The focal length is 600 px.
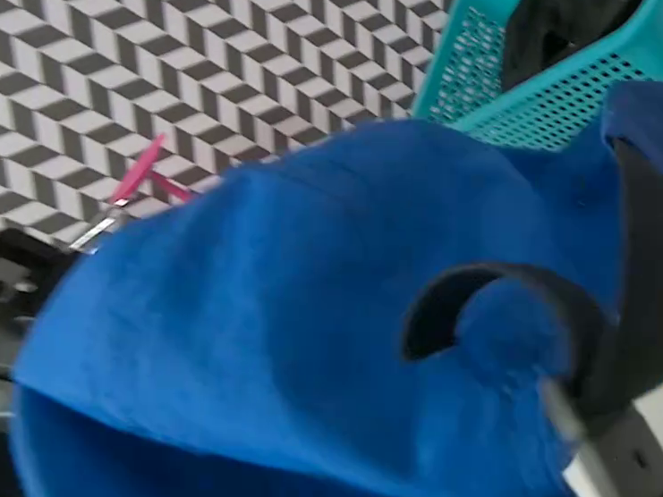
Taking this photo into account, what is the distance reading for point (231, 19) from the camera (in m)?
0.705

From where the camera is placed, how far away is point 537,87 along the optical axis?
0.465m

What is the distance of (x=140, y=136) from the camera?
0.721 meters

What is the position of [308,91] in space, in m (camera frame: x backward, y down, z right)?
(-0.744, -0.171, -0.019)

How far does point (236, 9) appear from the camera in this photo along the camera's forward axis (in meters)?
0.703

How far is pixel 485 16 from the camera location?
0.711 m

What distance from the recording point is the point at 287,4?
2.335 ft

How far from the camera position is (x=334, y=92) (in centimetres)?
74.9

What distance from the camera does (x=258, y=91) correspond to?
2.402 feet

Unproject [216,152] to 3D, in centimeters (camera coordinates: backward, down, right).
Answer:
(-74.0, -10.0, -11.4)

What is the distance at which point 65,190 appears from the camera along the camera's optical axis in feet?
2.371
